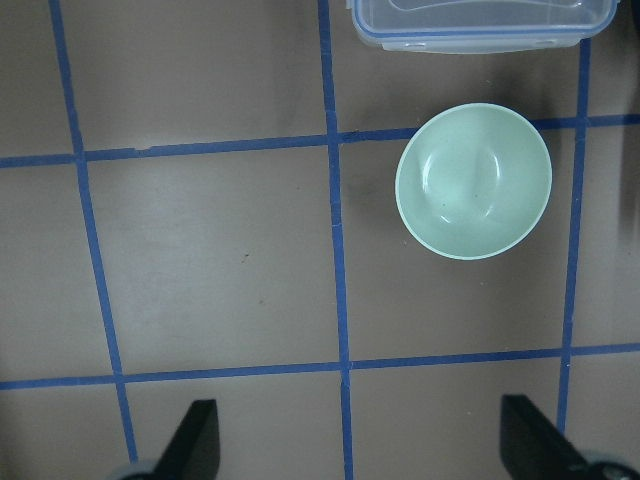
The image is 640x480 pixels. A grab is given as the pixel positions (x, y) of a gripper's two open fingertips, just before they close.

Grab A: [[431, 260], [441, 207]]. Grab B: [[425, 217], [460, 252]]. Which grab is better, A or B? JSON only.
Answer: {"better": "A", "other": "too_narrow"}

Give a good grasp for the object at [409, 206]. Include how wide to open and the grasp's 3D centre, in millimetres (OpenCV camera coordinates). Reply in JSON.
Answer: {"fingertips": [[433, 258], [452, 211]], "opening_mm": 49, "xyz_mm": [114, -5, 439]}

